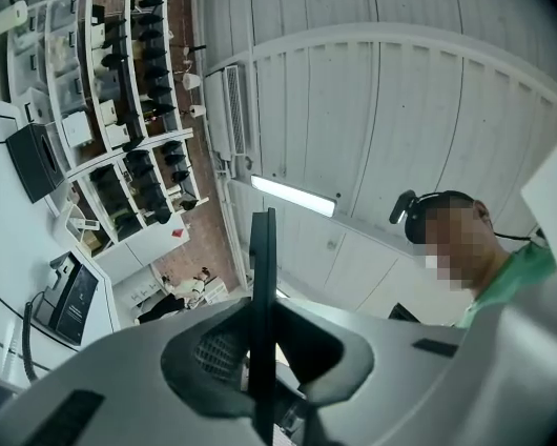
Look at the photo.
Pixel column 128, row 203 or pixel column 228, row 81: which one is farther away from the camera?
Looks like pixel column 228, row 81.

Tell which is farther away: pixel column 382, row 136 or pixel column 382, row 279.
Pixel column 382, row 279 lies farther out.

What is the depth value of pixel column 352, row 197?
Somewhere near 1.83 metres.

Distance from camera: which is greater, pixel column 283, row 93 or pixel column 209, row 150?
The farther one is pixel column 209, row 150.

